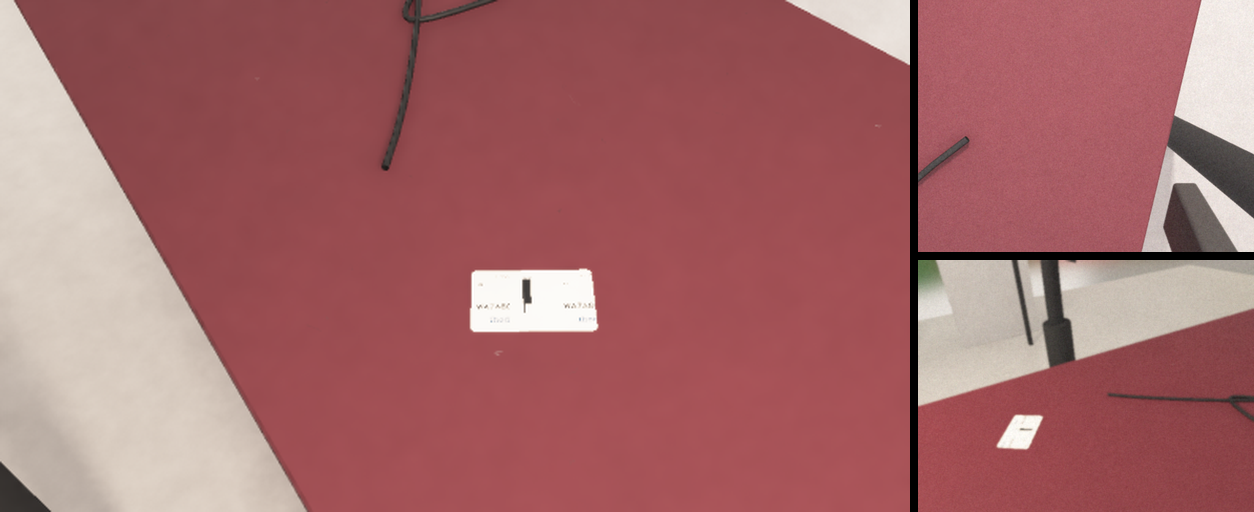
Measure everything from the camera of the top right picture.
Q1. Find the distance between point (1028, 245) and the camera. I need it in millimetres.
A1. approx. 367mm

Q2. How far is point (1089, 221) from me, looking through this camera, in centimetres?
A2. approx. 36.6cm

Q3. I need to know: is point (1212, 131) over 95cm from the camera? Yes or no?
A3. yes

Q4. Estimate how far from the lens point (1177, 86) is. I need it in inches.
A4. approx. 13.7in

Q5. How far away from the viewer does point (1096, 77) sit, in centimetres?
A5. approx. 34.3cm

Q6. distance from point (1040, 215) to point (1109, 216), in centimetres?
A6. approx. 6.8cm

